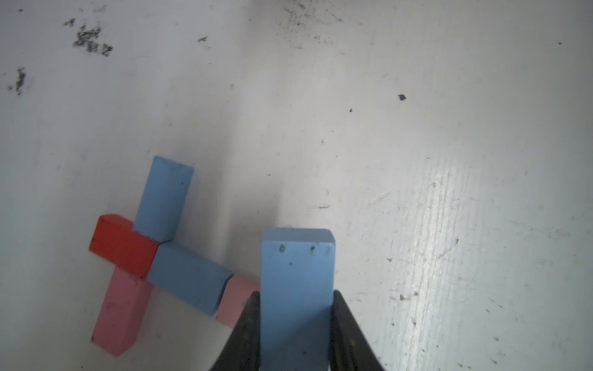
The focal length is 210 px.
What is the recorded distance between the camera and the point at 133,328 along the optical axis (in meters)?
0.17

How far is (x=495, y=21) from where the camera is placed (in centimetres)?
15.2

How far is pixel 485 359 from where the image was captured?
138 mm

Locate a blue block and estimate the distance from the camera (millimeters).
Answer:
(296, 273), 79 millimeters

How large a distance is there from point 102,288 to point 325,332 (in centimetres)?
21.5

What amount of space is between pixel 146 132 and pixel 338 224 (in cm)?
18.6

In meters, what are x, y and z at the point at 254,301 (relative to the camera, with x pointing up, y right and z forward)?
(-0.046, -0.016, 0.084)

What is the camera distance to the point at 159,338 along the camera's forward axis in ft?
0.57

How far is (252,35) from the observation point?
181 mm

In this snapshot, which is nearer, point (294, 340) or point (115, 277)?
point (294, 340)

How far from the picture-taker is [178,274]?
16.0 cm

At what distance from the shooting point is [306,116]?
6.64 inches

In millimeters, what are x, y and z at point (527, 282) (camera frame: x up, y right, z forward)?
(-63, 154, 138)

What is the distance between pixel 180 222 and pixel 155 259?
3.1cm

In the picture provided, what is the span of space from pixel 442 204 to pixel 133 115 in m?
0.27

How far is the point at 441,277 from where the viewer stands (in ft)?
0.48

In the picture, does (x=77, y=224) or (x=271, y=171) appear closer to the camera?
(x=271, y=171)
